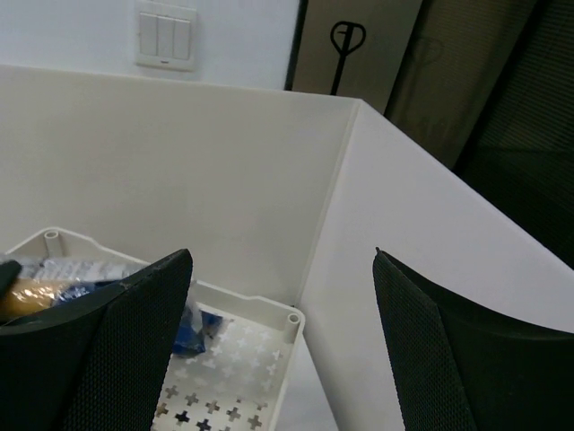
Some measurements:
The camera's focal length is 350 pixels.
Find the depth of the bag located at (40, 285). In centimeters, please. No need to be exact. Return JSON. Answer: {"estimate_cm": 26}
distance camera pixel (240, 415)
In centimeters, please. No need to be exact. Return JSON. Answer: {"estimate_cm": 39}
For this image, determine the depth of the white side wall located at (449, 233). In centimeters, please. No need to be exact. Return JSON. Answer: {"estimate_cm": 44}
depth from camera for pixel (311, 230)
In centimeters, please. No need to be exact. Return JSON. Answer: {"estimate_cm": 78}
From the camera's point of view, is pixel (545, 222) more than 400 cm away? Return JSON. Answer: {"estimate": false}
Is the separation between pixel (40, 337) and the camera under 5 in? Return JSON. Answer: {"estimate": true}
